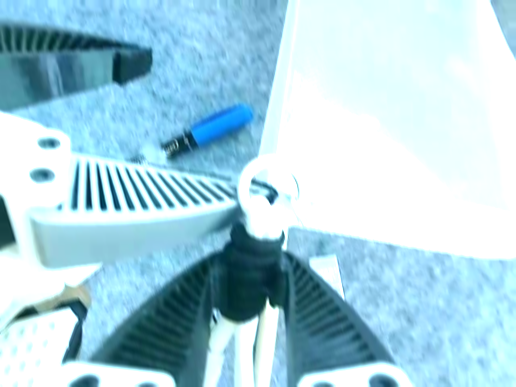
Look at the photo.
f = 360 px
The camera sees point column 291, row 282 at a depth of 11 cm.
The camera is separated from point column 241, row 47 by 25 cm.
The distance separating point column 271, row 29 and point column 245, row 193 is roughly 17 cm.
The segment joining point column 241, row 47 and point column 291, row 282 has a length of 19 cm.
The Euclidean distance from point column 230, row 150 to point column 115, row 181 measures 14 cm.
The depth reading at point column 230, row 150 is 24 cm.
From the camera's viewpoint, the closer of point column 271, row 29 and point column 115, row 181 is point column 115, row 181.
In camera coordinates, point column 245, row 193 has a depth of 12 cm.
